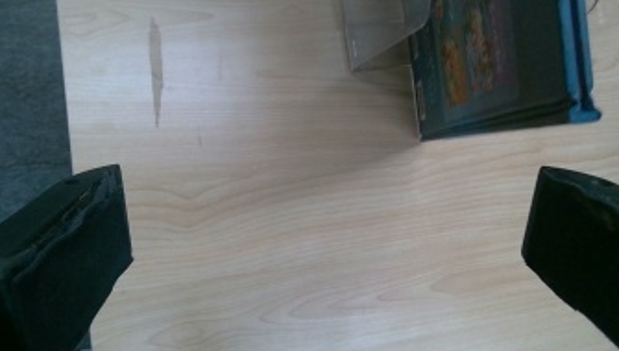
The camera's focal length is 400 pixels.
Measured from the camera, the surface at 207,314 is 35.2 centimetres away.
Looking at the surface at 45,183 and the surface at 270,248, the camera sits closer to the surface at 270,248.
The distance between the lens and the surface at 346,180 is 38.8 centimetres.
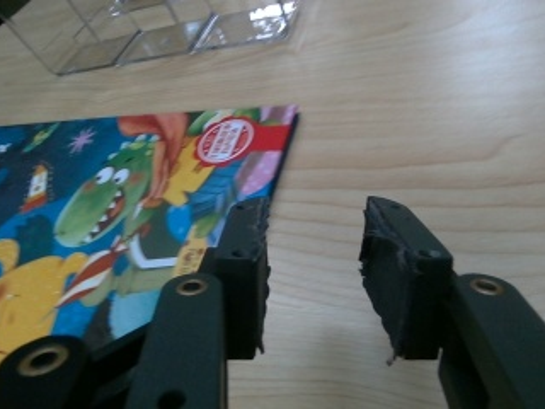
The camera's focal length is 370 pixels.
Measured from the camera, the surface at 302,75 is 22.4 centimetres away.
Looking at the surface at 125,224 and the surface at 232,334, the camera sits closer to the surface at 232,334.
The distance between the lens and the surface at 126,19 is 38.0 centimetres.
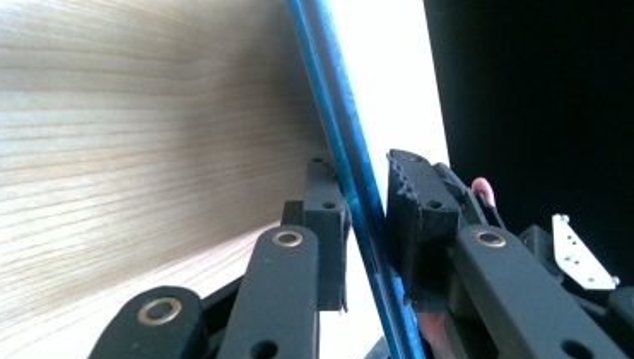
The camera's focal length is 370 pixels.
Measured from the camera, the surface at 395,219 is 9.5 centimetres away.
Looking at the surface at 484,132 and the surface at 205,281, the camera sits closer to the surface at 205,281.
The distance between the lens and the surface at 156,40 is 19.9 centimetres.
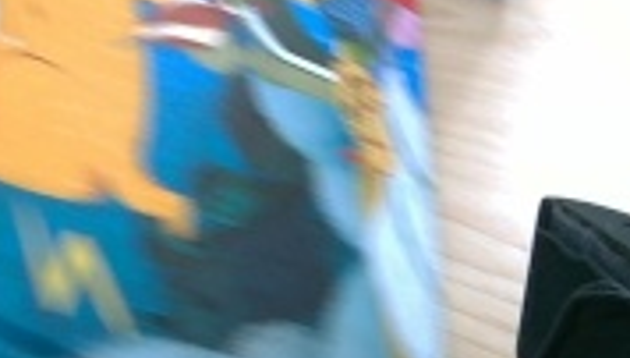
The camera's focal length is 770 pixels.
Measured from the camera, the surface at 295,122 is 19.6 centimetres away.
Looking at the surface at 348,281 and the surface at 175,313, the camera sits closer to the surface at 175,313.
The distance between the lens and the surface at 536,93 is 26.1 centimetres.
